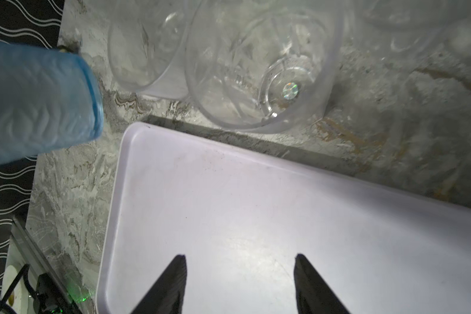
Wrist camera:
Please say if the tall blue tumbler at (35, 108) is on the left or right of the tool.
left
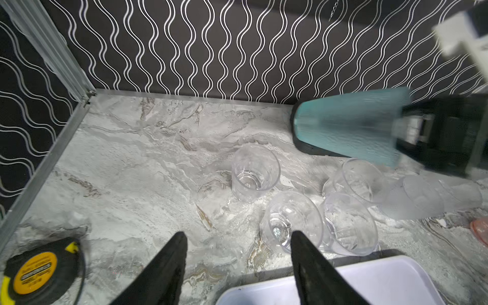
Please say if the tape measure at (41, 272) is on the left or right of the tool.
left
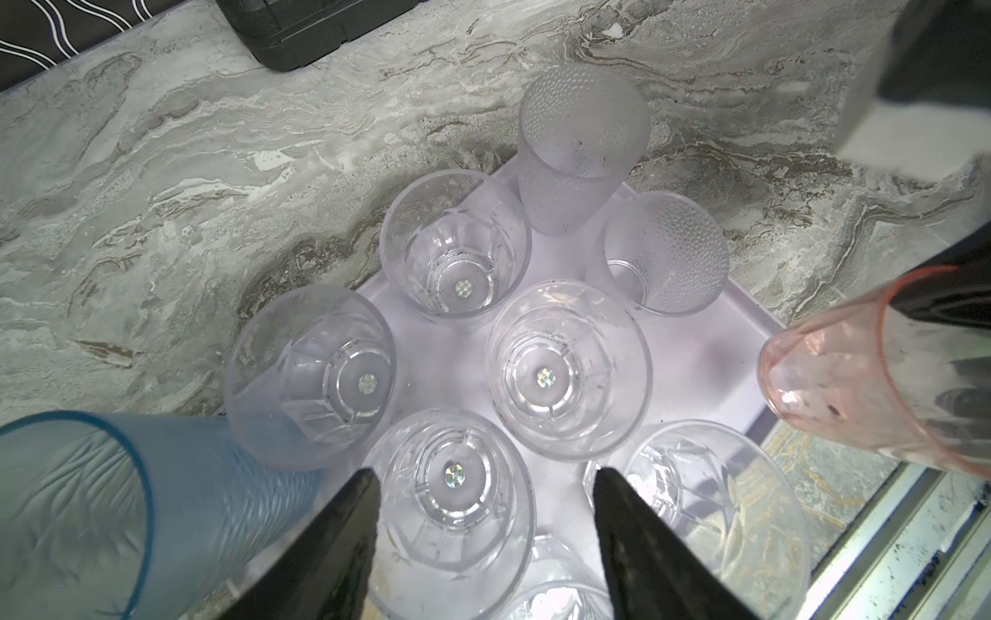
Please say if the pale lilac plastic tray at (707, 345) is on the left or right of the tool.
right
